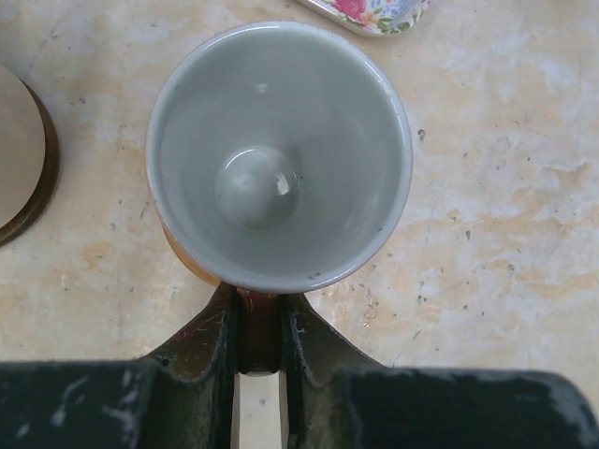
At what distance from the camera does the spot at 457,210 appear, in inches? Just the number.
8.3

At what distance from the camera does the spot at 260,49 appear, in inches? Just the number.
4.0

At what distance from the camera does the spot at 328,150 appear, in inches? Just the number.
4.8

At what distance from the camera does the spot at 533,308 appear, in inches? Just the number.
8.6

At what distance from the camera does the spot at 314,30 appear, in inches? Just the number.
3.9

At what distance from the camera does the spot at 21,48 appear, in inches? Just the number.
7.0

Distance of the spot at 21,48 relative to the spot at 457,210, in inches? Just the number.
8.8

